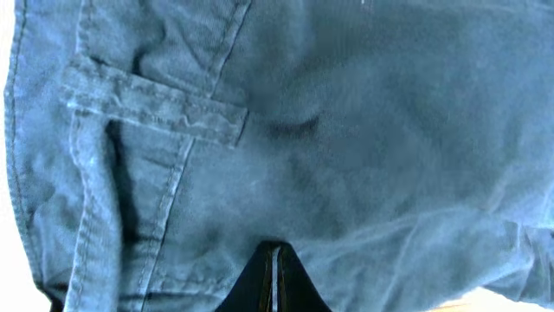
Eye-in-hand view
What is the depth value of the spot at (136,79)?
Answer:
approx. 99 millimetres
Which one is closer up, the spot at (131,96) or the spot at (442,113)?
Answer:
the spot at (131,96)
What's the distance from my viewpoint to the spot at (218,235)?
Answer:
approx. 115 millimetres
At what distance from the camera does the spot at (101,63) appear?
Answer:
approx. 96 millimetres
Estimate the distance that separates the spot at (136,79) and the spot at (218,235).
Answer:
approx. 67 millimetres
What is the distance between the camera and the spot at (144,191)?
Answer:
approx. 109 millimetres
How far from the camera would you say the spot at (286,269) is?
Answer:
approx. 72 millimetres
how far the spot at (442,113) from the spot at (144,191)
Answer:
approx. 131 millimetres
